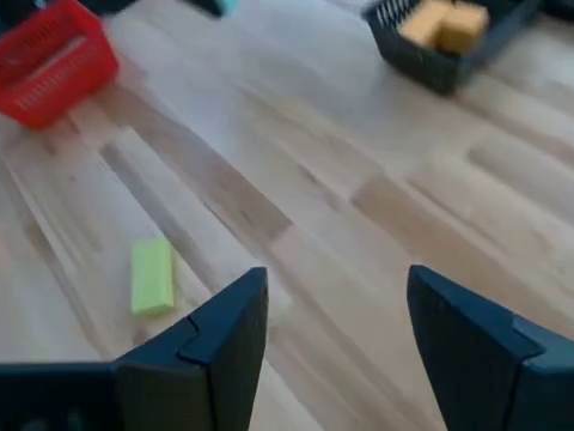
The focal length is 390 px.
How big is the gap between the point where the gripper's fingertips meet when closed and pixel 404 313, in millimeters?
182

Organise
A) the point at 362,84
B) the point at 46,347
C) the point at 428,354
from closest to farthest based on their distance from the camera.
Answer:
the point at 428,354, the point at 46,347, the point at 362,84

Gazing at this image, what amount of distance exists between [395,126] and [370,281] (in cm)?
14.9

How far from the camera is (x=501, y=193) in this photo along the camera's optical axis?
0.29m

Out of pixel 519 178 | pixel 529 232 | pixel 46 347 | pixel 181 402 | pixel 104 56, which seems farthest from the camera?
pixel 104 56

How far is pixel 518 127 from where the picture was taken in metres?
0.32

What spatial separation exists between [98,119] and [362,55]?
30.5cm

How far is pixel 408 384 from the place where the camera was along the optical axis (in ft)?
0.81

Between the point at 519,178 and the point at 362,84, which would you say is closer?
the point at 519,178

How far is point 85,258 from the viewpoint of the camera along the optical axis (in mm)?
362

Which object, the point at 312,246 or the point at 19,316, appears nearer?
the point at 312,246

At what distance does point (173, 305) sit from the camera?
314 millimetres

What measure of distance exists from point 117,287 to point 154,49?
312 millimetres

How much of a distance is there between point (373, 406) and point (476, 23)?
331mm

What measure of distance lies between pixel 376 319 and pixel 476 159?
15.7 cm

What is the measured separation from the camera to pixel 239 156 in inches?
14.81

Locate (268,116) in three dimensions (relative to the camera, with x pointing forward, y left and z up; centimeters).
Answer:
(39.1, 1.8, 9.9)

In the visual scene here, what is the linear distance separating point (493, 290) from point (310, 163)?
0.18 meters

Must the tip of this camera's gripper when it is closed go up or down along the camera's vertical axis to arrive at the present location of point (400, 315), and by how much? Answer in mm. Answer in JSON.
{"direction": "down", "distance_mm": 52}

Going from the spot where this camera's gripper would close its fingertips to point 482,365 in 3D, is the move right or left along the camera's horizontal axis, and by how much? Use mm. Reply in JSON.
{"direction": "right", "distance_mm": 18}

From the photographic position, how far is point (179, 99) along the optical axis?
43.6cm

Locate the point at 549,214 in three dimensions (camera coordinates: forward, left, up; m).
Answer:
(0.276, -0.195, 0.000)

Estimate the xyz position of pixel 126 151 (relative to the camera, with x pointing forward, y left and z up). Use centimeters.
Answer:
(41.8, 17.0, 6.8)

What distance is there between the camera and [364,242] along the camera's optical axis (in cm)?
30.2

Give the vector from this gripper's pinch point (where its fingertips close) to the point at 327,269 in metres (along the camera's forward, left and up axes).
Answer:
(0.190, -0.015, -0.023)

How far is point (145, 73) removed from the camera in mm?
474

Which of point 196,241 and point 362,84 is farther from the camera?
point 362,84
